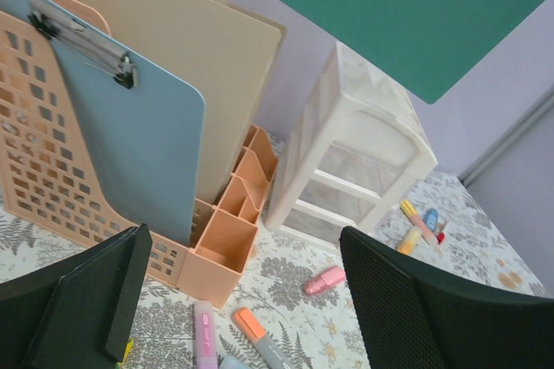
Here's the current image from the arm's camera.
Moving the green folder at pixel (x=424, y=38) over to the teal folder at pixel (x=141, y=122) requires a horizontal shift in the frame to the left.
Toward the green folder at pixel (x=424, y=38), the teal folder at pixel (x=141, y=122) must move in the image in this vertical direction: up.
